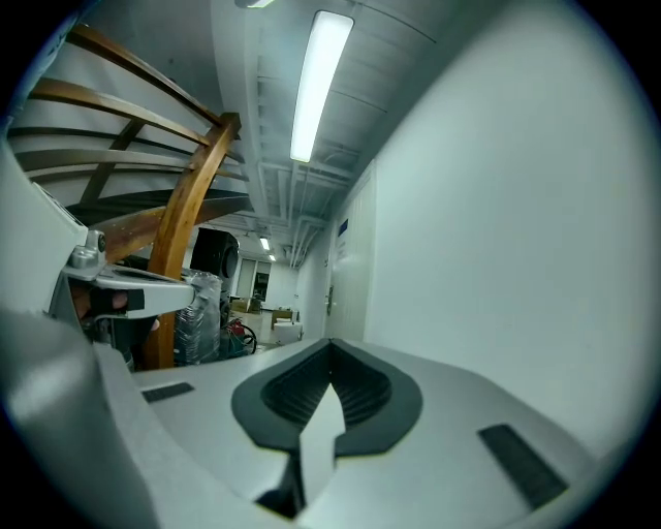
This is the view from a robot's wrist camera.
Question: Quick one: depth of the spot at pixel (369, 246)?
(a) 55.3 cm
(b) 89.7 cm
Answer: b

Question: Quick one: depth of the spot at pixel (400, 213)?
(a) 31.0 cm
(b) 65.0 cm
Answer: b

Question: Quick one: depth of the spot at pixel (338, 169)?
(a) 339.3 cm
(b) 548.7 cm
(c) 129.7 cm
(d) 209.8 cm
Answer: c

Question: Quick one: depth of the spot at pixel (343, 318)?
(a) 233.6 cm
(b) 112.6 cm
(c) 54.3 cm
Answer: b

Question: Quick one: depth of the spot at pixel (412, 173)?
(a) 12.1 cm
(b) 26.4 cm
(c) 57.7 cm
(d) 126.0 cm
Answer: c

Question: Quick one: depth of the spot at pixel (384, 136)?
(a) 179.9 cm
(b) 122.6 cm
(c) 56.9 cm
(d) 83.5 cm
Answer: d

